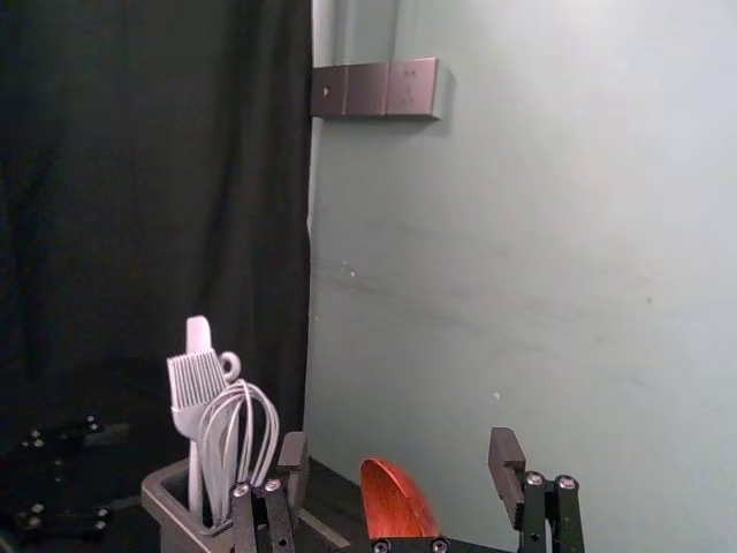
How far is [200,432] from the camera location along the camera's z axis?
10.63 inches

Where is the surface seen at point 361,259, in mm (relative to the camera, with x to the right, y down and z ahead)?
(-13, -34, 880)

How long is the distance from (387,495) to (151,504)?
0.515 ft

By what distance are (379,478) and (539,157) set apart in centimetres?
57.2

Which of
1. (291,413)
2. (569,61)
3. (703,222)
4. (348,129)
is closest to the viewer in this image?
(703,222)

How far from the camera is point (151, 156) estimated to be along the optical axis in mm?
757

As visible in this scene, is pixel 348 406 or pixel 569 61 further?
pixel 348 406

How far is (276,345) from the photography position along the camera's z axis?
0.954 meters

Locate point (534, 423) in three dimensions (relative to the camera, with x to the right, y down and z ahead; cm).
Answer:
(26.3, 23.0, 71.2)

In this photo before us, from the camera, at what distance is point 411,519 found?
0.211m

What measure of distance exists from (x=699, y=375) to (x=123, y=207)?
887 millimetres

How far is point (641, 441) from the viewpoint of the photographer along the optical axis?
625 millimetres

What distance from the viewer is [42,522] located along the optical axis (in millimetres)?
323

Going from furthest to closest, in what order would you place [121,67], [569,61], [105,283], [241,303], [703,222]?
[241,303]
[105,283]
[121,67]
[569,61]
[703,222]

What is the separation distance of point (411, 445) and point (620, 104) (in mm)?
655

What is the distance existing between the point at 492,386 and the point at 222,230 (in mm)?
565

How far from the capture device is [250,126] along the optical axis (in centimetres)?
84.7

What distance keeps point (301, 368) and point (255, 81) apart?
0.580 meters

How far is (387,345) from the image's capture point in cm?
86.3

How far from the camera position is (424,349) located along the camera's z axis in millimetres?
815

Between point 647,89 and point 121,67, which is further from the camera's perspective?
point 121,67

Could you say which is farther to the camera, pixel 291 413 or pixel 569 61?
pixel 291 413

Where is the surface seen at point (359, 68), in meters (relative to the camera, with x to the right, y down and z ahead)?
(-0.014, -0.360, 0.776)
